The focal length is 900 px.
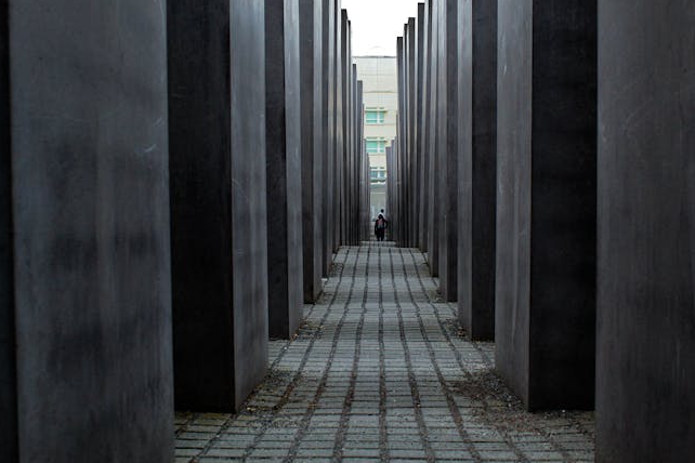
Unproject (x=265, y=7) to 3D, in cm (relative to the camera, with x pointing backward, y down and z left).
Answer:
(-1071, -268, 97)

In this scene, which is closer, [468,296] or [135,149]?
[135,149]

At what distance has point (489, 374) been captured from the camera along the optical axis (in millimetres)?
8580

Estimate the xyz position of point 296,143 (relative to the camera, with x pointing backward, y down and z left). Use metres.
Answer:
(-12.37, -1.22, 0.71)

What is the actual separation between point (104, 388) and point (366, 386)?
4271 millimetres

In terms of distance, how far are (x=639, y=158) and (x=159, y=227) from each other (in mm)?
2529

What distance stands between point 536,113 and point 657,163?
2.91 m

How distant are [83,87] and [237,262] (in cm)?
344

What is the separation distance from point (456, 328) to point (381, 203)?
61186mm

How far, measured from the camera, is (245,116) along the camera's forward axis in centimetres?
748

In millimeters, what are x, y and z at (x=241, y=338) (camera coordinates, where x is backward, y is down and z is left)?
(-7273, 864, 854)

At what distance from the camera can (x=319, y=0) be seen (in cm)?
1724

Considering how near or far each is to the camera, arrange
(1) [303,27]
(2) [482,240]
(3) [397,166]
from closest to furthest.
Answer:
(2) [482,240] < (1) [303,27] < (3) [397,166]

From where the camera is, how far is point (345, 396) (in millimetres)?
7594

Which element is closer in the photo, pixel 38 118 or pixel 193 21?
pixel 38 118

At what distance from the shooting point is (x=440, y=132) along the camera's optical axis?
17.2m

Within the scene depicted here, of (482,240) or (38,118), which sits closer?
(38,118)

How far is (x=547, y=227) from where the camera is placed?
6.87 meters

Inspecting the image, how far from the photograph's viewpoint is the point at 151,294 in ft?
15.6

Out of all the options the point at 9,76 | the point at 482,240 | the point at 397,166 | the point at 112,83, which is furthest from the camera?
the point at 397,166

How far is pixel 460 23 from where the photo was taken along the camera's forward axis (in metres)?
12.3

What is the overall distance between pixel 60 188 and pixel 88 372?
81 centimetres

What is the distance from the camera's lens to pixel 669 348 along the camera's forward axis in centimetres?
379
